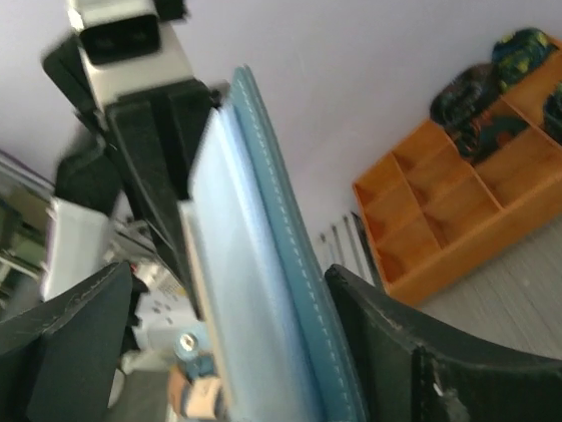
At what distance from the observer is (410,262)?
2.115ft

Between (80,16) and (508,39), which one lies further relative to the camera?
(508,39)

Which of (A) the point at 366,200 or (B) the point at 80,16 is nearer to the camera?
(B) the point at 80,16

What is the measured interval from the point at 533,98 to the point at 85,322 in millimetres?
632

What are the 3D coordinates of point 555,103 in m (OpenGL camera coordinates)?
(0.300, 0.118, -0.512)

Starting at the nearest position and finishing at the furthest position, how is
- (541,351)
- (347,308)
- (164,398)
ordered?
(347,308), (541,351), (164,398)

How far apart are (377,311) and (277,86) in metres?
0.615

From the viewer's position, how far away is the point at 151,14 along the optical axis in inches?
8.21

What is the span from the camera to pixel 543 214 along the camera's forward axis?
20.45 inches

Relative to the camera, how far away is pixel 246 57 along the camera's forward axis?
64.5 cm

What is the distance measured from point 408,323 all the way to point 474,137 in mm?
547

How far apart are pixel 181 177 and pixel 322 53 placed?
0.469 m

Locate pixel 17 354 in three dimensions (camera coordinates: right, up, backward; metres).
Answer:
(-0.044, -0.024, -0.068)

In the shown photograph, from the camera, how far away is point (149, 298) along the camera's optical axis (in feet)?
1.744

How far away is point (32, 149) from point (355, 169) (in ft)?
1.844

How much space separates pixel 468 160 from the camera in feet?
1.916

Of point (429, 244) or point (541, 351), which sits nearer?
point (541, 351)

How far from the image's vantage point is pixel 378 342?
98 mm

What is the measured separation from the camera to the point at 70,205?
1.179ft

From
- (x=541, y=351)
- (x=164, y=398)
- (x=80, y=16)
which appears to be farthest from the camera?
(x=164, y=398)

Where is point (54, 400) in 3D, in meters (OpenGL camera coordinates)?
(-0.046, -0.039, -0.082)

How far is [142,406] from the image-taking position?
9.704 feet

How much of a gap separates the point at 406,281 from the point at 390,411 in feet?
1.655
